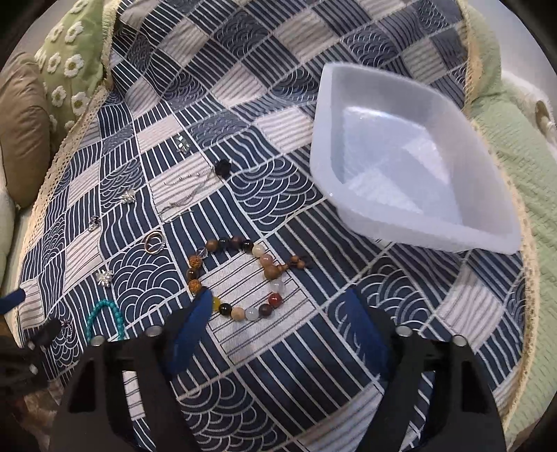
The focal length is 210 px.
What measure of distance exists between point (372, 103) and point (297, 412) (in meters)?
0.386

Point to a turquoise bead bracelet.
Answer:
(104,318)

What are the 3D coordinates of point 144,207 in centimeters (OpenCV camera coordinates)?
(-14.1, -2.6, 19.7)

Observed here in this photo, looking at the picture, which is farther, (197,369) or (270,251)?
(270,251)

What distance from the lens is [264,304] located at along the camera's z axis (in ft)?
0.476

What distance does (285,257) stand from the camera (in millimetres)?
168

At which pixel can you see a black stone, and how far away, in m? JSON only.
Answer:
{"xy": [222, 167], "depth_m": 0.204}

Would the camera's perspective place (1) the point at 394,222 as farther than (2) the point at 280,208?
No

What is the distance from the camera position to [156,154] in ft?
0.791

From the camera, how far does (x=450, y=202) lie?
18.9 cm

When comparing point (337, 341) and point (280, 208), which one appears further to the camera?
point (280, 208)

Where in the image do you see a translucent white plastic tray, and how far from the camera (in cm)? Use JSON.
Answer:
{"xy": [351, 118], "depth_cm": 26.3}

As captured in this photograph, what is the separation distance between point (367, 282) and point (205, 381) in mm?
145

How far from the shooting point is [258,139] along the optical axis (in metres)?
0.240

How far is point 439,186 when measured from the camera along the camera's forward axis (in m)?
0.201

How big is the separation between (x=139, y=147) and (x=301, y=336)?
12.62 inches

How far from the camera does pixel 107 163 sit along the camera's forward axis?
24.3 cm

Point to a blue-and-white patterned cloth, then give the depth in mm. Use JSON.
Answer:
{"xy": [278, 365], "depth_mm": 128}

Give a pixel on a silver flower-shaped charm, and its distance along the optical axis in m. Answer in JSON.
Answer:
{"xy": [104, 277], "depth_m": 0.153}

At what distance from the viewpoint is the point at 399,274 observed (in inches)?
6.03

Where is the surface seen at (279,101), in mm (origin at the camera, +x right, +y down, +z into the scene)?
(5, -199, 285)

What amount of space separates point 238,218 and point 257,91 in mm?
245
